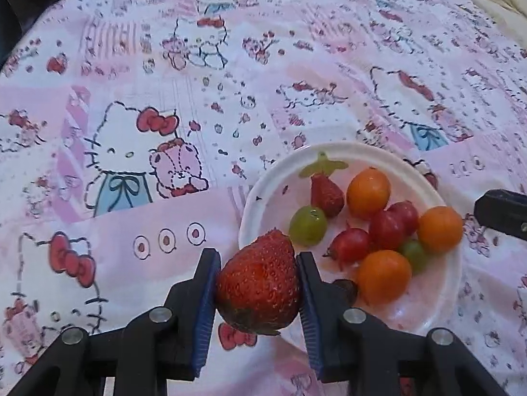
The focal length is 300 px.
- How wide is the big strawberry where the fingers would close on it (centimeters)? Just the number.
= 2.9
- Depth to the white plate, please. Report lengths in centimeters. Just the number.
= 20.0
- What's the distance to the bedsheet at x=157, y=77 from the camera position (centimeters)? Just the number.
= 31.3
